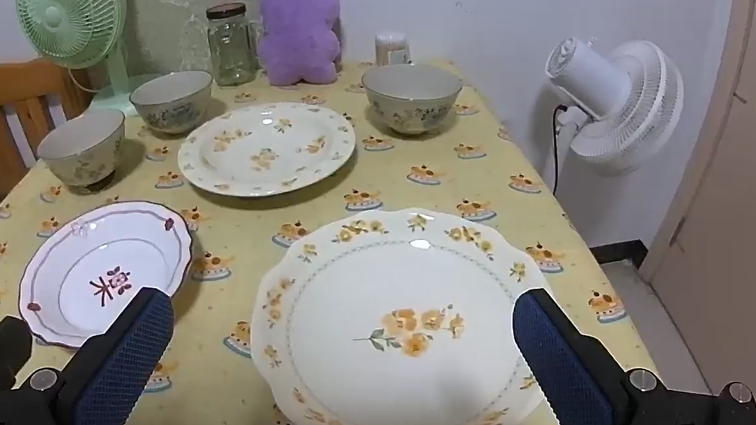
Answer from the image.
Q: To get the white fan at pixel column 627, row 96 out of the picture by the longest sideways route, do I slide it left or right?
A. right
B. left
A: B
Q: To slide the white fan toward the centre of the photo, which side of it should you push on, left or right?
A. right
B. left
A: A
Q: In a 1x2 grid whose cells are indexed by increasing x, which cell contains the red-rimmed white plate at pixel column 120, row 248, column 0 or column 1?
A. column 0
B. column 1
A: A
